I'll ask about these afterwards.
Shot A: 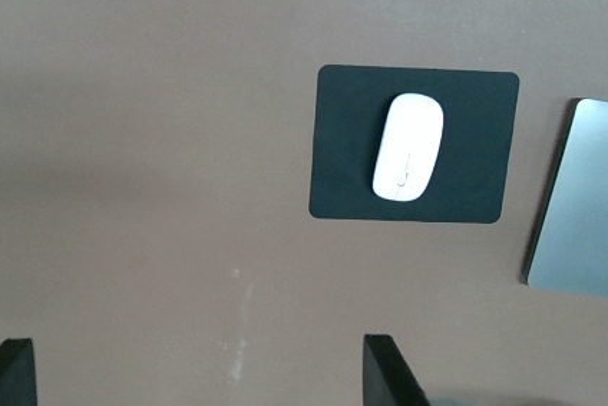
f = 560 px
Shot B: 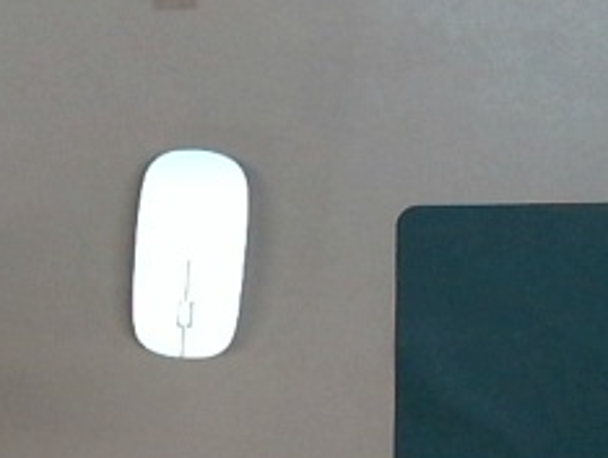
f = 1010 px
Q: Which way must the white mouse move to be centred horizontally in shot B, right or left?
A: right
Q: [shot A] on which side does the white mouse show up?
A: right
